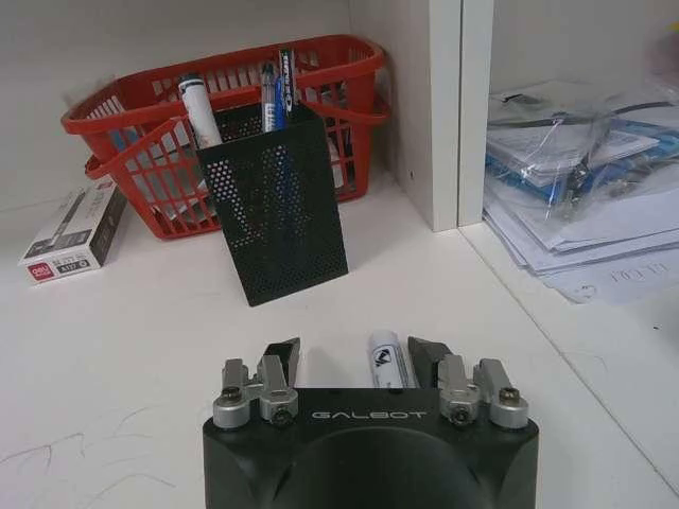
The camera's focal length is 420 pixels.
viewer distance to point 581,63 ... 51 centimeters
distance point 45,161 to the white marker at 384,360 ... 46 centimeters
farther from camera (point 424,318 vs the white marker at 384,360) ... point 424,318
farther target (point 45,161, the red basket at 133,138) ... point 45,161
